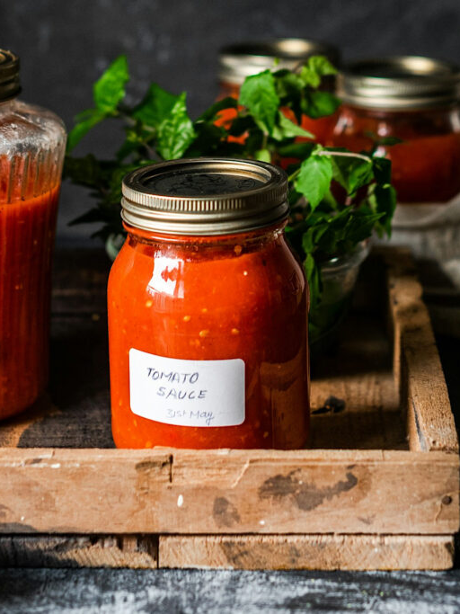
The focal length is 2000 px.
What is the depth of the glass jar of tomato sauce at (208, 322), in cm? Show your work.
Edge pixels: (208, 157), (208, 450)
Real size ≈ 12.2 cm
Size in pixels = 450 − 157 = 293 px
Depth = focal length × real size / size in pixels = 2000 × 12.2 / 293 = 83.3 cm
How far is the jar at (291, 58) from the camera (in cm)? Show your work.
Edge pixels: (219, 88), (336, 88)
Real size ≈ 6.4 cm
Size in pixels = 336 − 219 = 117 px
Depth = focal length × real size / size in pixels = 2000 × 6.4 / 117 = 109.4 cm
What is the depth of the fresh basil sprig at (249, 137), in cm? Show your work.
Edge pixels: (64, 172), (389, 172)
Real size ≈ 15.2 cm
Size in pixels = 389 − 64 = 325 px
Depth = focal length × real size / size in pixels = 2000 × 15.2 / 325 = 93.5 cm
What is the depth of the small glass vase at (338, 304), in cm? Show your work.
Edge pixels: (358, 243), (315, 357)
Real size ≈ 5.9 cm
Size in pixels = √((358 − 315)² + (357 − 243)²) = 122 px
Depth = focal length × real size / size in pixels = 2000 × 5.9 / 122 = 96.7 cm
